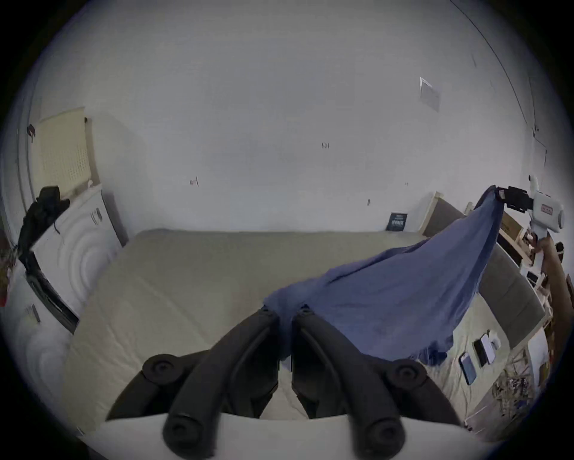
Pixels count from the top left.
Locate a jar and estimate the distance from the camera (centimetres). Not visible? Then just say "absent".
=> absent
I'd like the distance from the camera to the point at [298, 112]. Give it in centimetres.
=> The point at [298, 112] sits 64.2 centimetres from the camera.
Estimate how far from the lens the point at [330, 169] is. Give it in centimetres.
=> The point at [330, 169] has a depth from the camera of 81.3 centimetres.
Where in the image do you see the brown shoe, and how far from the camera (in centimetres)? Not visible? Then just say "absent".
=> absent
